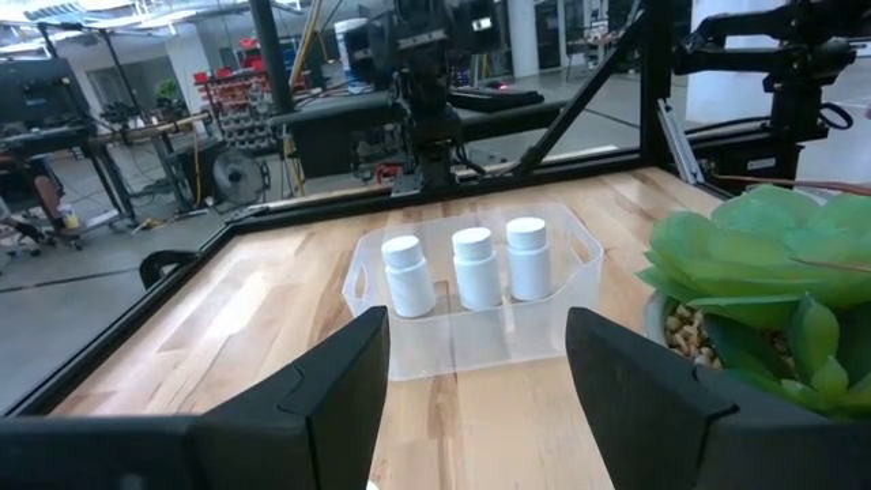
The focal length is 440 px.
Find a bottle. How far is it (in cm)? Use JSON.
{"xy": [413, 293], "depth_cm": 42.9}
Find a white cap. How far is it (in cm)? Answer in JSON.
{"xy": [524, 229], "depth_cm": 40.4}
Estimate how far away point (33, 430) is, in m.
0.035
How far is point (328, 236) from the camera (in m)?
0.742
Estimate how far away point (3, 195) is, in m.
3.443
